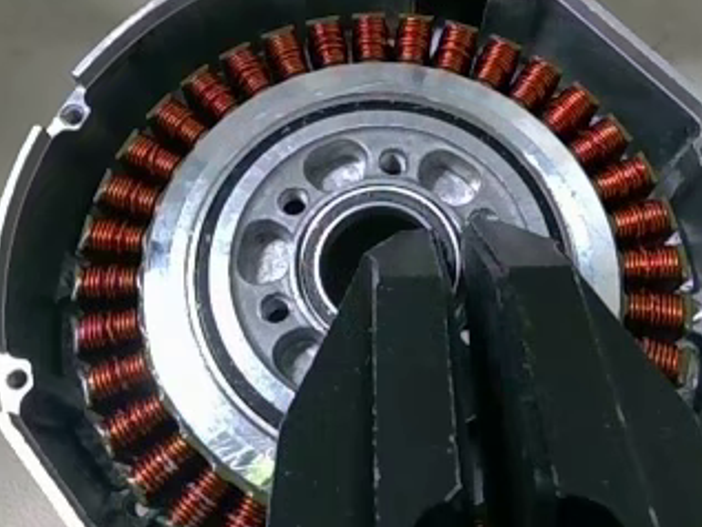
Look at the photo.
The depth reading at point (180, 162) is 113 millimeters.
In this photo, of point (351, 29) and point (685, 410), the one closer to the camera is point (685, 410).
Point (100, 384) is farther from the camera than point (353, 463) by 42 millimeters.
